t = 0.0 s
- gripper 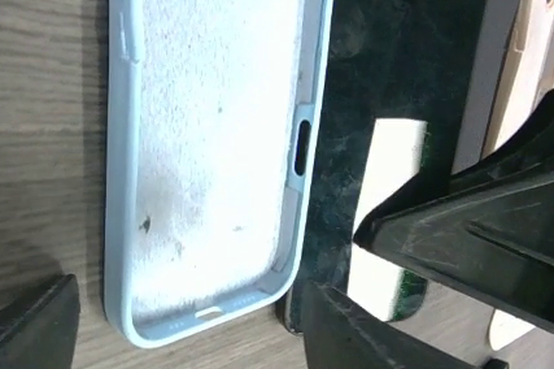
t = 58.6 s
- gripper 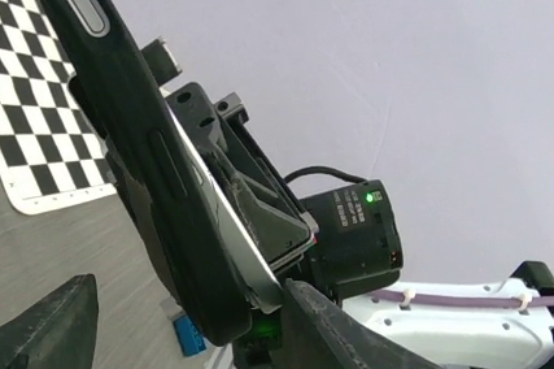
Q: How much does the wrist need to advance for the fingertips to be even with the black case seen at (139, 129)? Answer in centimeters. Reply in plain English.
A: In the pointing direction, the distance still to close between the jaws and the black case seen at (139, 129) is 1.4 cm.
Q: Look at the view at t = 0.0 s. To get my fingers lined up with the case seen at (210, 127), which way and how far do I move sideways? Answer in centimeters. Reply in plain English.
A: With respect to the gripper tips, the lateral displacement of the case seen at (210, 127) is 0.8 cm to the right.
